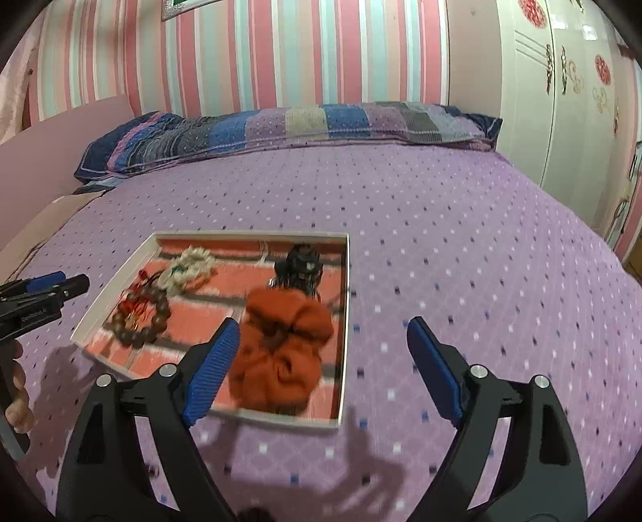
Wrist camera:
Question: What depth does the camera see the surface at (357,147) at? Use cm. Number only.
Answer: 83

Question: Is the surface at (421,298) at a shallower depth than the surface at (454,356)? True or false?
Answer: False.

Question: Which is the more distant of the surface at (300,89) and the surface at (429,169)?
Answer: surface at (300,89)

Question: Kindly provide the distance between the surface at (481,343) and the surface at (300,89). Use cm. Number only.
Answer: 154

